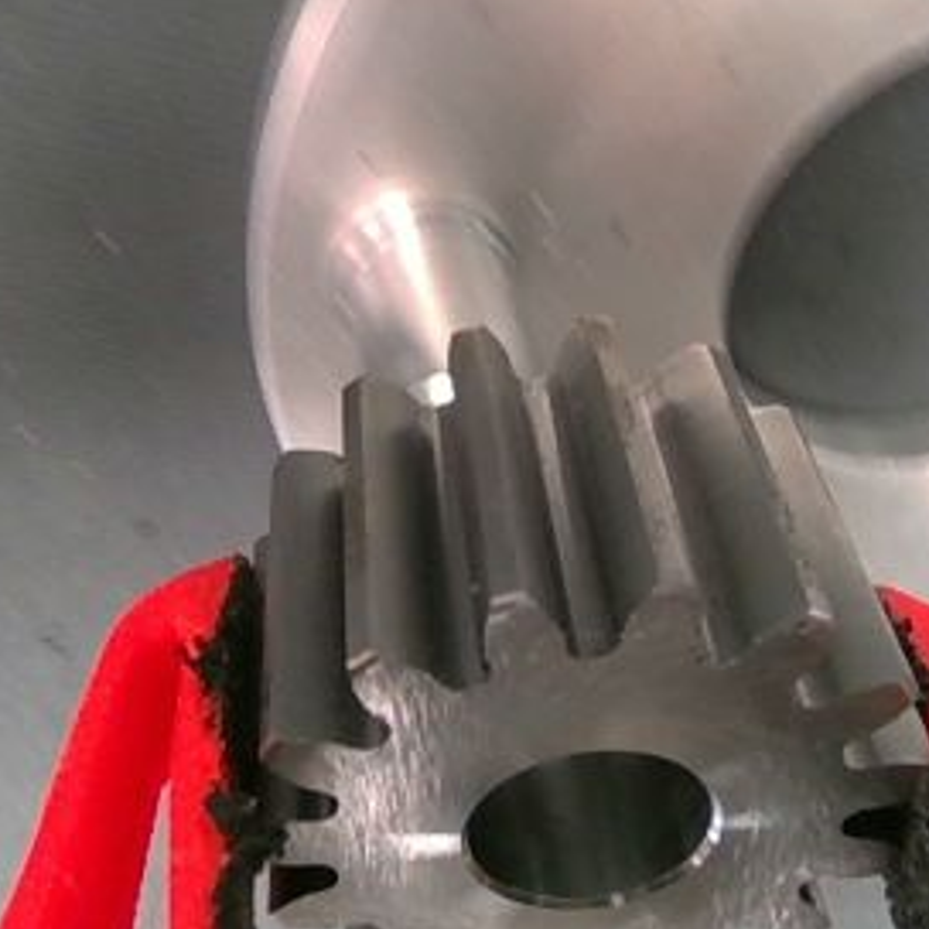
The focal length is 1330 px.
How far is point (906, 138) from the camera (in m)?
0.124
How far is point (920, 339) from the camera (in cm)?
13.9
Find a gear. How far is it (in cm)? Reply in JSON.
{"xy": [592, 681], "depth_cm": 7.2}
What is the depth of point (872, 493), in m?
0.144
